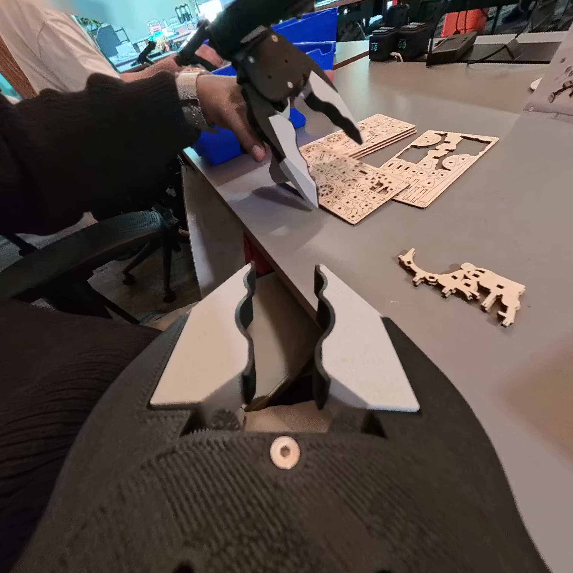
The scene depth at the gear sheet at (356, 186) is 30.0 cm.
The printed paper stand at (558, 86) appears at a camera distance of 29.2 cm.
Between the blue bin at (217, 145) and the office chair at (93, 241), the one closer to the camera is the office chair.
The range from the camera to the spot at (211, 286) is 88.5 cm.
In the real scene, the printed paper stand at (558, 86) and the gear sheet at (356, 186) are separated by 26.9 cm, point to point.
Along the camera's viewing axis, the spot at (287, 317) is 35.4 cm out.
